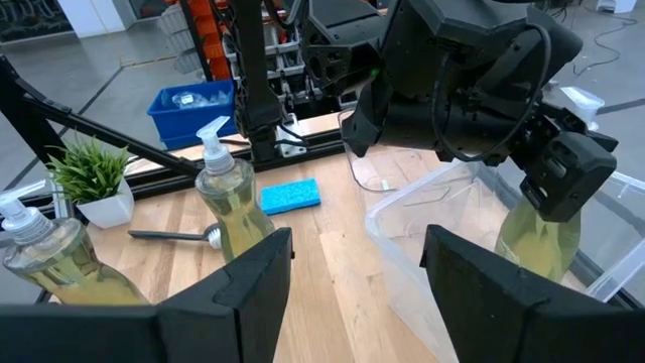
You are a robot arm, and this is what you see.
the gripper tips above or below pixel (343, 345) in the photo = above
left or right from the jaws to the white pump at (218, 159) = left
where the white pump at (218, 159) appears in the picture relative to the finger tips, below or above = above
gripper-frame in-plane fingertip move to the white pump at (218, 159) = left 4.6 inches; down 1.5 inches
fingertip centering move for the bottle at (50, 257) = left 10.0 inches; down 4.2 inches
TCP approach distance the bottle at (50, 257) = 5.8 inches
